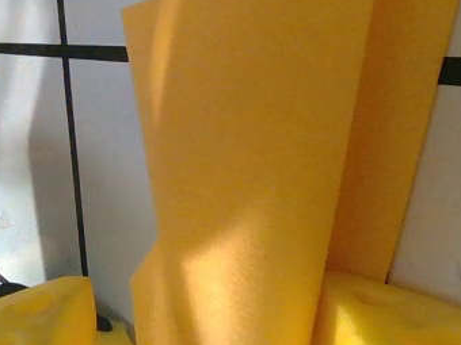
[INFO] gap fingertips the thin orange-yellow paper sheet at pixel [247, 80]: 4.4 cm
